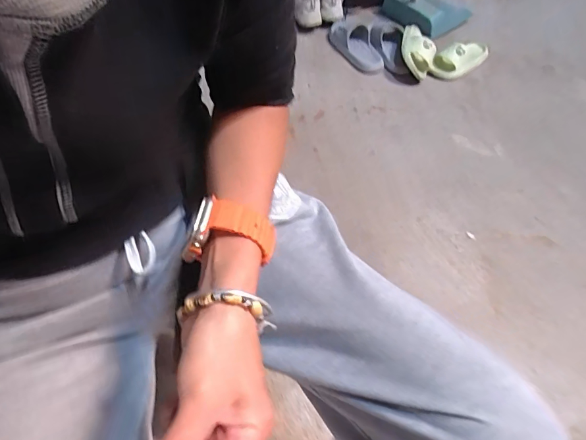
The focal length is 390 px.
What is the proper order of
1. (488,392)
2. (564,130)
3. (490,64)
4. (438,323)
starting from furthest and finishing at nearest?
(490,64) → (564,130) → (438,323) → (488,392)

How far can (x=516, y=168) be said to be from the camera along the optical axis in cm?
99.9

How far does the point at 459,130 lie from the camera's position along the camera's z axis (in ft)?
3.51

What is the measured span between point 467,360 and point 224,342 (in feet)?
0.57

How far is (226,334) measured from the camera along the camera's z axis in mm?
236

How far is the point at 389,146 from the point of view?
3.413 ft

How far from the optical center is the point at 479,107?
1107 millimetres

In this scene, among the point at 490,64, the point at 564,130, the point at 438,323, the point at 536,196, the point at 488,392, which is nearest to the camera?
the point at 488,392

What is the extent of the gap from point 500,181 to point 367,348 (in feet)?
2.74

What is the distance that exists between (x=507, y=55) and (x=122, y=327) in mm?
1358

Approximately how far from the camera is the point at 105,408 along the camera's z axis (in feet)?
1.14

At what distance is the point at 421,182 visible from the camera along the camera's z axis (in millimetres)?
979

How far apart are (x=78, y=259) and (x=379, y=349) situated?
25.2 centimetres

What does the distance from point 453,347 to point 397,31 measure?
3.793ft

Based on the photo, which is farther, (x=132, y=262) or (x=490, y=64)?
(x=490, y=64)

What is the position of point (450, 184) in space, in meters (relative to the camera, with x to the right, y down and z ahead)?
(0.386, -0.087, 0.971)

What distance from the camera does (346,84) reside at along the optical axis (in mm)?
1171

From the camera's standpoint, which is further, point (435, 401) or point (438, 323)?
point (438, 323)

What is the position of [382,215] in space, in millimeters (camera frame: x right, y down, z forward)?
(210, -10, 925)

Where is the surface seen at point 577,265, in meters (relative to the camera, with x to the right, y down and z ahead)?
(0.596, 0.095, 0.828)

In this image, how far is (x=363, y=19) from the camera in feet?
4.13

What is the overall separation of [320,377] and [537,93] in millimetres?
1142

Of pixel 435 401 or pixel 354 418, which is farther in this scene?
pixel 354 418
